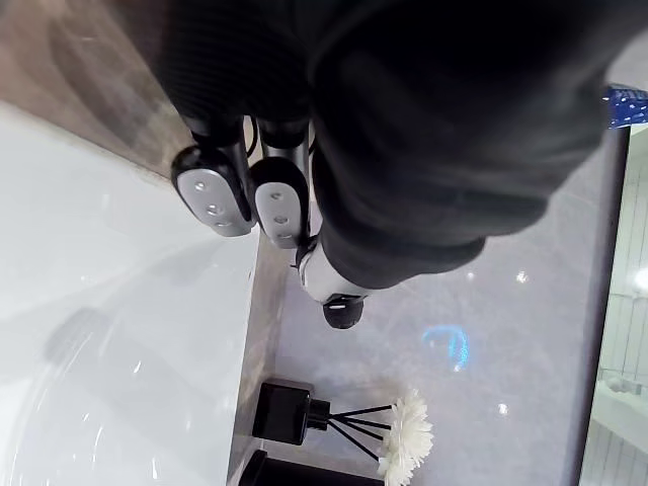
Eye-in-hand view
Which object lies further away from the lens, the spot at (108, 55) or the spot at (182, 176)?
spot at (108, 55)
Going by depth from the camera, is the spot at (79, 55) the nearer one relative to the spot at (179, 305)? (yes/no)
Yes.
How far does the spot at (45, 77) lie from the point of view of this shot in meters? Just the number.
0.106
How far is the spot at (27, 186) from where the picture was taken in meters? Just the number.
0.114
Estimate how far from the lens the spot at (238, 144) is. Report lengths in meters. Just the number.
0.104
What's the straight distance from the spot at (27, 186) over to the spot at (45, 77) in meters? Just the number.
0.040
